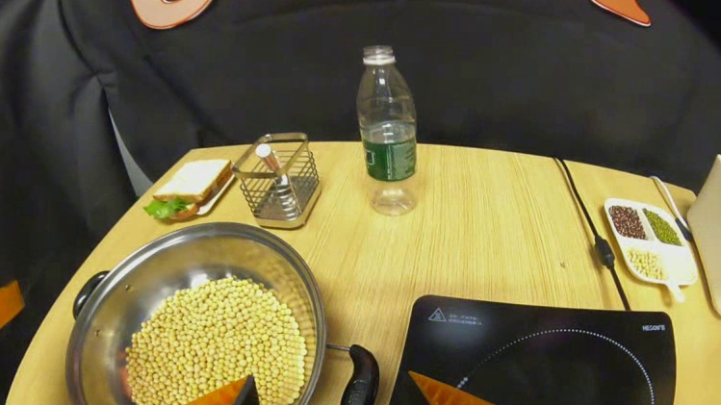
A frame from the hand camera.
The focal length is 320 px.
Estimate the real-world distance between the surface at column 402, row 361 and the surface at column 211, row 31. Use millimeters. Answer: 712 millimeters
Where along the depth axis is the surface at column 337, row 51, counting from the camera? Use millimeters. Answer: 520 millimeters
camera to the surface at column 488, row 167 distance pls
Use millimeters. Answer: 508 millimeters
